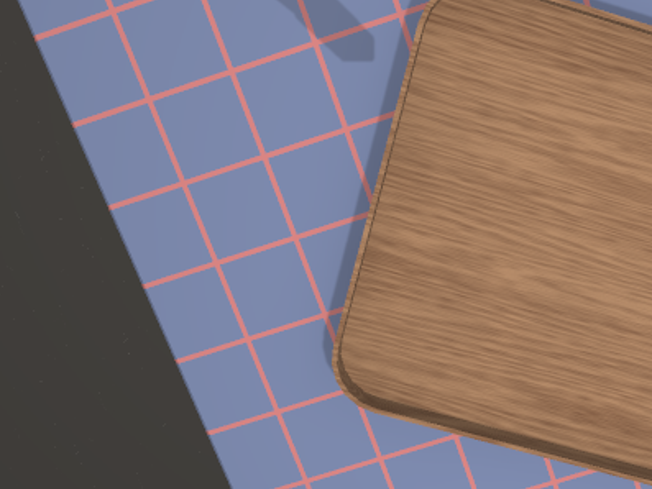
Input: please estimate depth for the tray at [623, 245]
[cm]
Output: 38.2
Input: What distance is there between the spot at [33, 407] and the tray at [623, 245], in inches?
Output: 47.4
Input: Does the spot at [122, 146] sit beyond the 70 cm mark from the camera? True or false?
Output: False
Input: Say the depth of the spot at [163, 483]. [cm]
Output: 138.6
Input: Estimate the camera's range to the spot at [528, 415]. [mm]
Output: 409
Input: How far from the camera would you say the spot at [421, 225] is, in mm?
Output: 397
